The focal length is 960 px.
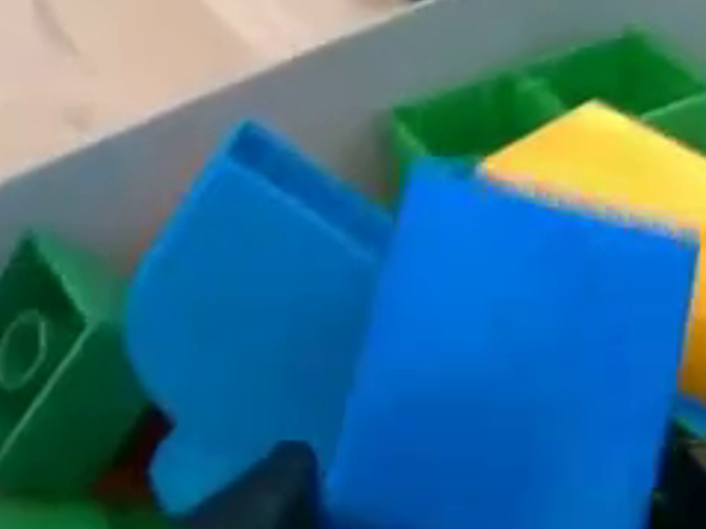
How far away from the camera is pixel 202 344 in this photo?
0.426ft

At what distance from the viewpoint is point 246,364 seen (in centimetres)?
12.7

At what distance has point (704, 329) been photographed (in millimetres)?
140

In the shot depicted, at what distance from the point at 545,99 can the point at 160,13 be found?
0.639 feet

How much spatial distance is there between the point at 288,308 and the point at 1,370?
0.199 ft

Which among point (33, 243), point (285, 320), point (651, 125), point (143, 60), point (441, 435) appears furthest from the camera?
point (143, 60)

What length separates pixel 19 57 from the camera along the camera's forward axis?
0.336 meters

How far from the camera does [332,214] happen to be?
0.451 ft

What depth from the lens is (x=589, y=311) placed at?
90 millimetres

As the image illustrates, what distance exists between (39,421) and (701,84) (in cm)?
14.4

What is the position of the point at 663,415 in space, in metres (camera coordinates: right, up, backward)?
(0.029, -0.014, -0.087)

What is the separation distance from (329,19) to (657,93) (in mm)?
162

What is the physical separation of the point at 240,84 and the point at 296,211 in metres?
0.054

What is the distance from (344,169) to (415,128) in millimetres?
17

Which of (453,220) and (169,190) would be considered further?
(169,190)

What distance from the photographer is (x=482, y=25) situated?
0.646ft

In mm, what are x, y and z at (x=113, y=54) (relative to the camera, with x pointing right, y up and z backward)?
(-81, 71, -334)

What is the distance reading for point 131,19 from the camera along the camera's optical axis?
348mm

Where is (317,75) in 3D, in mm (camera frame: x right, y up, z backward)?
(-6, 35, -183)

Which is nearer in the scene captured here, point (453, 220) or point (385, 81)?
point (453, 220)

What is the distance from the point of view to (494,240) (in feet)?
0.308

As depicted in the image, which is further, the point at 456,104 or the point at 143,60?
the point at 143,60

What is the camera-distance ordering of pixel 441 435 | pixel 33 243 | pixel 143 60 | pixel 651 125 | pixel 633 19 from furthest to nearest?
pixel 143 60
pixel 633 19
pixel 651 125
pixel 33 243
pixel 441 435
